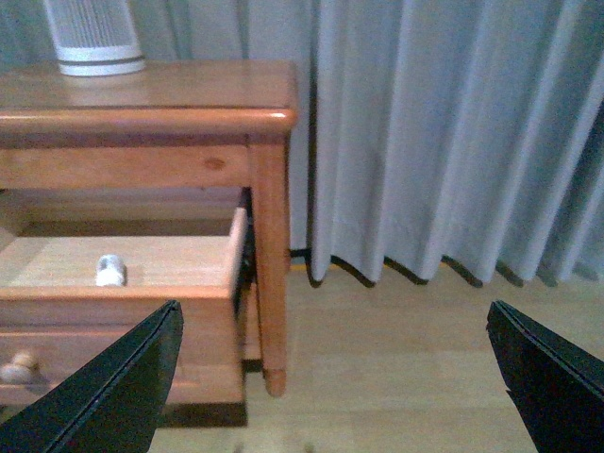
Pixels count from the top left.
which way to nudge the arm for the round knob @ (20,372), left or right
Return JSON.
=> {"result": "left"}
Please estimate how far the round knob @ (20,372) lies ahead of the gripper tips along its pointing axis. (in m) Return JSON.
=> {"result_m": 0.150}
